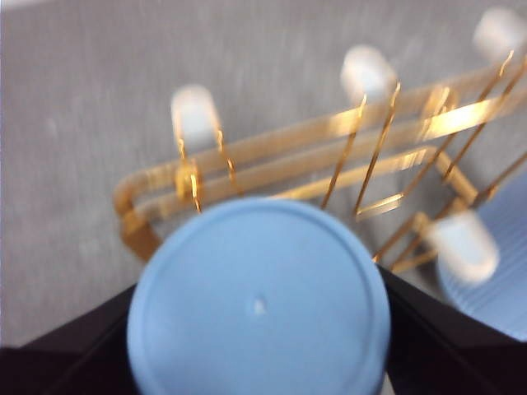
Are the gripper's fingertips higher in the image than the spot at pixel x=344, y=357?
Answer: yes
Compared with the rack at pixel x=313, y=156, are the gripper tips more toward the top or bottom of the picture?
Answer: bottom
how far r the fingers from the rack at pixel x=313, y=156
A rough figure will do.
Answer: 0.22 meters
